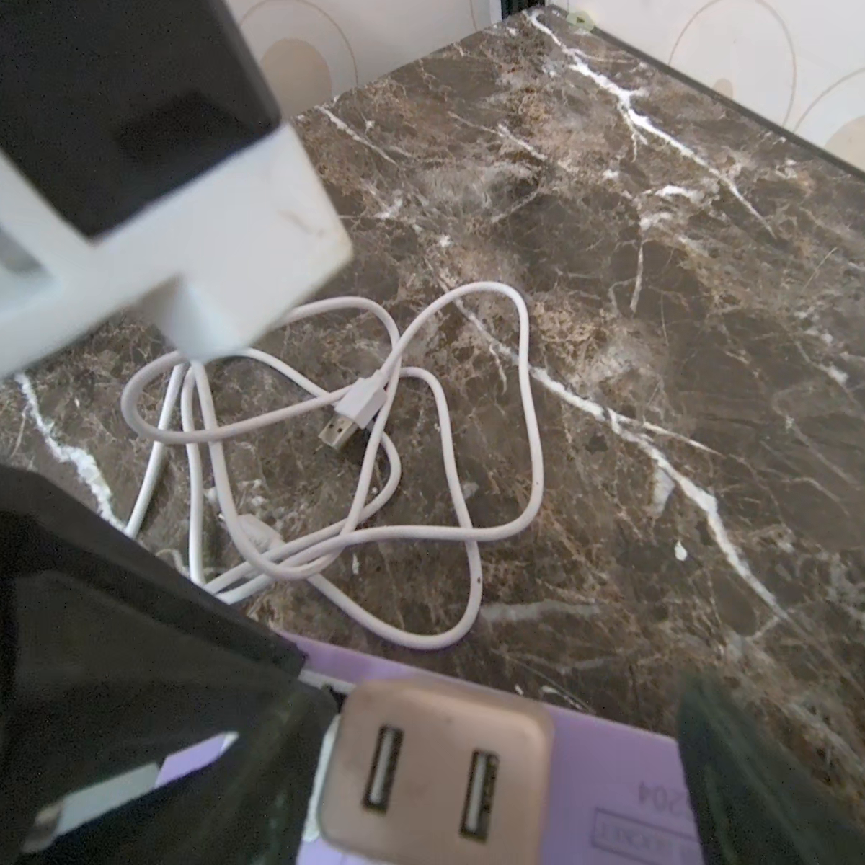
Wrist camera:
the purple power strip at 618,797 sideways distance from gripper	3 cm to the right
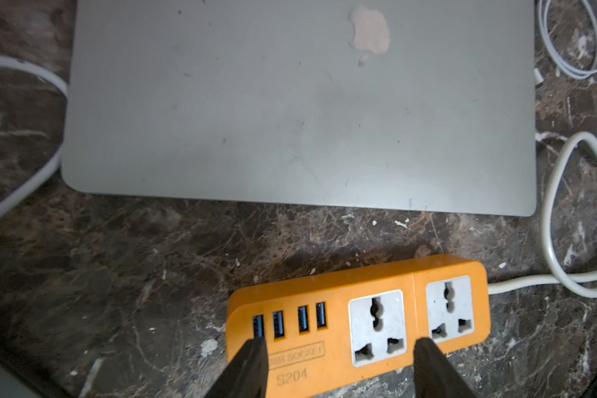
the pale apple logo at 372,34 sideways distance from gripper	2 cm to the right
